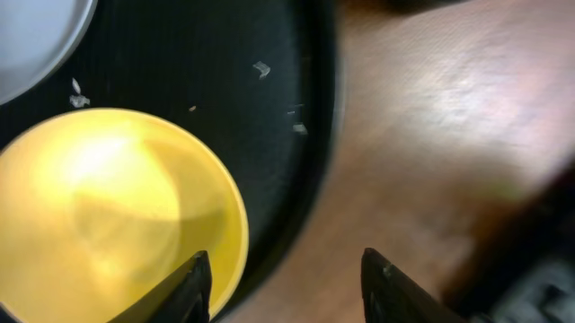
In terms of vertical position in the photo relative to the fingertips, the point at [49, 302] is further down.
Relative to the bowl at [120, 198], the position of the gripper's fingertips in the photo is lower.
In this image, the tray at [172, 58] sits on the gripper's left.
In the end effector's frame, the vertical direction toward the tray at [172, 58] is up.
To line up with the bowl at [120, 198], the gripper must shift left.
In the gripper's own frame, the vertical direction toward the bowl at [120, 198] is down.
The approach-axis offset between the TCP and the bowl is 7.7 cm.
